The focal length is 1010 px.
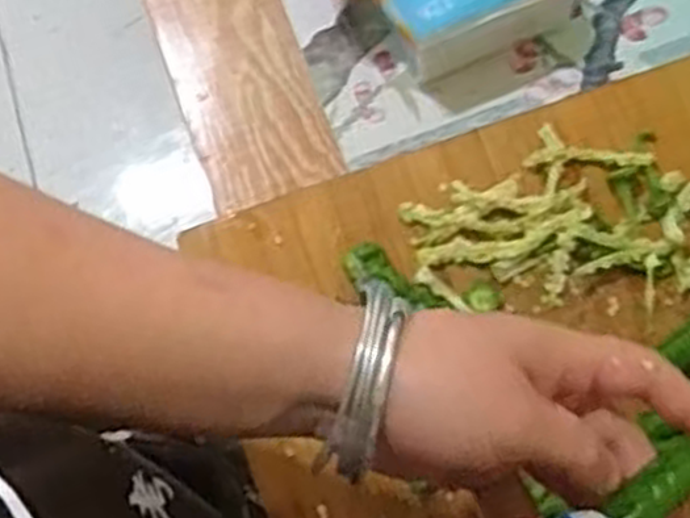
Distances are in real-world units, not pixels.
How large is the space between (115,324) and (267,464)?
209 millimetres

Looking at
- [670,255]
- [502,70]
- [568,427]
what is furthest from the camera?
[502,70]

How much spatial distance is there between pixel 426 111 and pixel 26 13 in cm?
98.5

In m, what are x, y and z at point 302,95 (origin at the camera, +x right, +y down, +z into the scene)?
(-0.025, -0.097, 0.593)

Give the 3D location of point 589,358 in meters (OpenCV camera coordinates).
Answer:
(0.080, 0.032, 0.342)

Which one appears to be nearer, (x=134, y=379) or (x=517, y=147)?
(x=134, y=379)

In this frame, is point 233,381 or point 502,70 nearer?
point 233,381

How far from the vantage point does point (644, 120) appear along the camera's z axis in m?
0.55

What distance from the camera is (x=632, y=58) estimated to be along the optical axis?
0.59 metres

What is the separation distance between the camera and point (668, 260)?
536 millimetres

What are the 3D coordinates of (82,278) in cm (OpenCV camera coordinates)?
(-8.7, 0.6, 33.3)

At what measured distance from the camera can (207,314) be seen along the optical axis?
338 millimetres

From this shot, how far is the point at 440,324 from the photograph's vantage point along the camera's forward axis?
0.34m

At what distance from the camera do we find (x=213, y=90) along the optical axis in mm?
593

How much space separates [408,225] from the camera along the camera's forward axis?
1.780 ft

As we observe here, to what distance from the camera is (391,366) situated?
32.9 cm

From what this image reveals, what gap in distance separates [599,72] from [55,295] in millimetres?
377

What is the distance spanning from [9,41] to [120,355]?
1.19 metres

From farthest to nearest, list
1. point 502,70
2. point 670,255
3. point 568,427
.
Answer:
point 502,70 > point 670,255 > point 568,427

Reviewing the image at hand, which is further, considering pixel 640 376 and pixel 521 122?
pixel 521 122

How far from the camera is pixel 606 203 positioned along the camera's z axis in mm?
543

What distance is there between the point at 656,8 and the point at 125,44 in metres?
0.93

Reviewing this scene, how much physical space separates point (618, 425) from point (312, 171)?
10.55 inches
